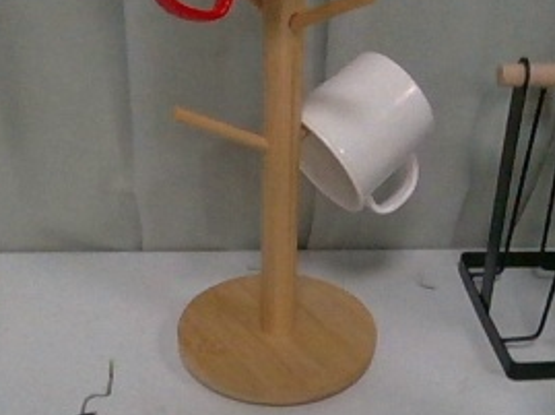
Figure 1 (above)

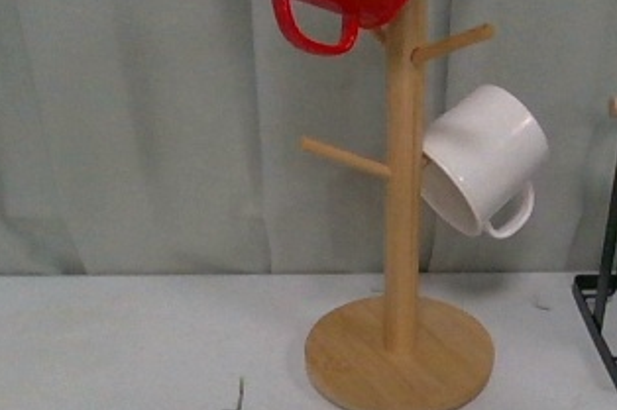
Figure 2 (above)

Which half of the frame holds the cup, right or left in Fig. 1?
Right
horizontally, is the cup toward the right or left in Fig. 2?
Right
